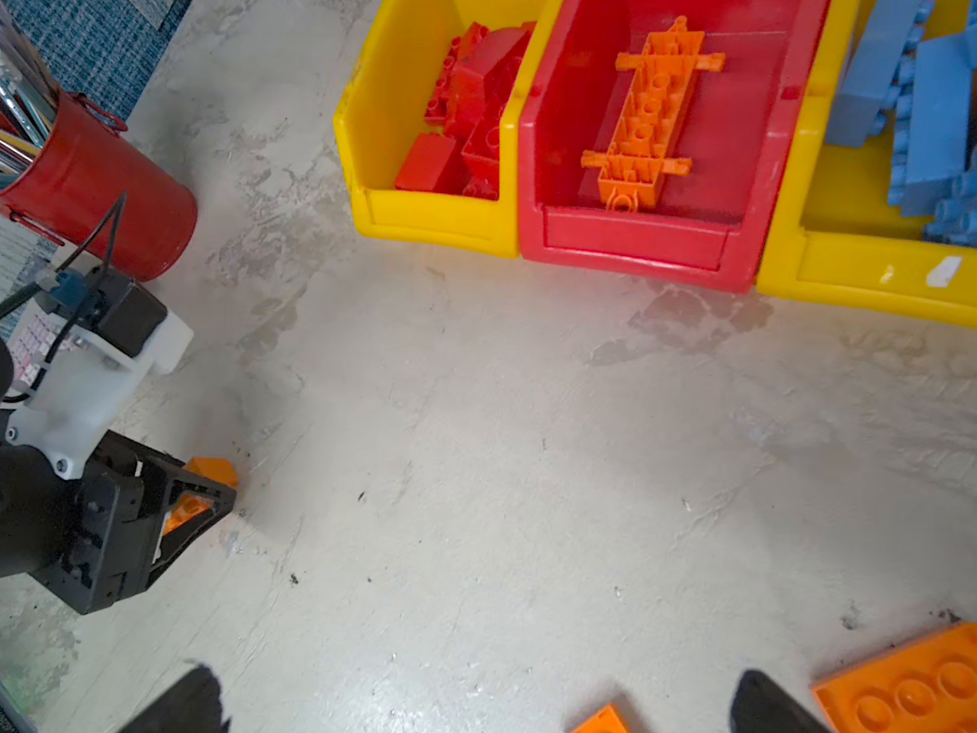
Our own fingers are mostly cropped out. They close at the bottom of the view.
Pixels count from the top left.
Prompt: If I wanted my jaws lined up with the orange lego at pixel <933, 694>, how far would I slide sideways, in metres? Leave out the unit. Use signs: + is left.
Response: -0.176

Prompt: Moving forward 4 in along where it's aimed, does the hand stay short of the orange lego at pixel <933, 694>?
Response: no

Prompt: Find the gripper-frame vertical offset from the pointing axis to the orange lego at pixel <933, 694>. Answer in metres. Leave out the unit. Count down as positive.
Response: 0.091

